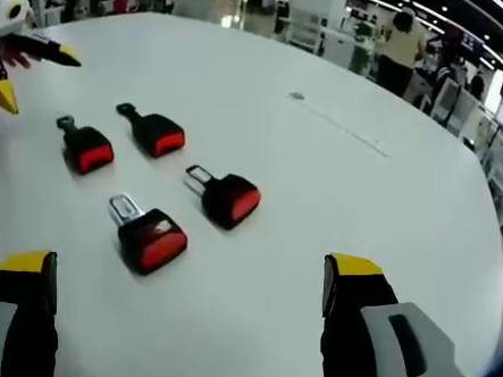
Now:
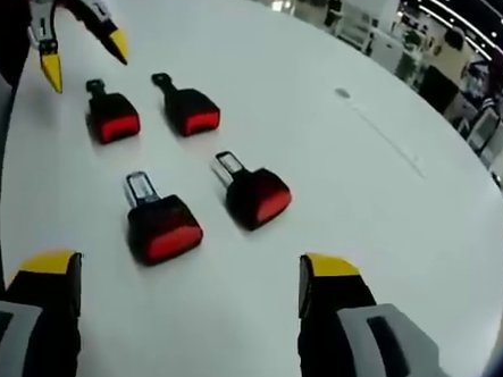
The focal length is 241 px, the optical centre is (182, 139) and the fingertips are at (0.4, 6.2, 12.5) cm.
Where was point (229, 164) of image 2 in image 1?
[200, 175]
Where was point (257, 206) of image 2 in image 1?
[230, 207]
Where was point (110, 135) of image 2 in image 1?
[88, 165]
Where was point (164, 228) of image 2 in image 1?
[152, 239]
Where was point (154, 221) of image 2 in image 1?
[143, 234]
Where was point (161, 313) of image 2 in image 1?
[163, 315]
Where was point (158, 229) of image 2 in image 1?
[147, 240]
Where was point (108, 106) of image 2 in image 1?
[81, 139]
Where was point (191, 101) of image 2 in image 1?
[156, 125]
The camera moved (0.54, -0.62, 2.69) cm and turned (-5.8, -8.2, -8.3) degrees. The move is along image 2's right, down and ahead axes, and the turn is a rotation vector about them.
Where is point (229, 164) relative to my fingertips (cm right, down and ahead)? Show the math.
Same point in image 1: (200, 175)
Lens distortion: small
Without the rotation = (200, 175) rotated by (5.8, 8.2, 8.3) degrees = (231, 156)
Shift in y = 156 − 164 = -8 px, too small to triangulate
Estimated depth ≈ 25.5 cm
Right of the camera = (x − centre x) × depth / focal length = (229 − 182) × 25.5 / 241 = 5.0 cm
Down from the camera = (y − centre y) × depth / focal length = (164 − 139) × 25.5 / 241 = 2.6 cm
Offset = (right, down, depth) − fingertips = (5.0, 2.6, 25.5) − (0.4, 6.2, 12.5) = (4.6, -3.6, 13.0) cm
Between the fingers? no
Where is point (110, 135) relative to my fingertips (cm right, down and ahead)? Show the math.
Same point in image 1: (88, 165)
Lens distortion: too large to triangulate
Estimated depth ≈ 26.7 cm
Right of the camera ≈ -8.2 cm
Down from the camera ≈ -0.4 cm
Offset = (right, down, depth) − fingertips = (-8.2, -0.4, 26.7) − (0.4, 6.2, 12.5) = (-8.6, -6.6, 14.2) cm
Between the fingers? no
